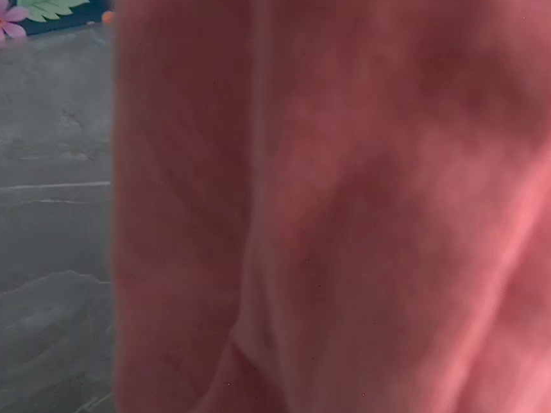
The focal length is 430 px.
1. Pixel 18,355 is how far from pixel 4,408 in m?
I get 0.033 meters.
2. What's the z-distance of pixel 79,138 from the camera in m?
Close to 0.490 meters.
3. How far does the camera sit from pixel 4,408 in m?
Roughly 0.339 meters from the viewpoint.
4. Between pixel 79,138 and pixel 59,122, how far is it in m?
It comes to 0.028 meters.
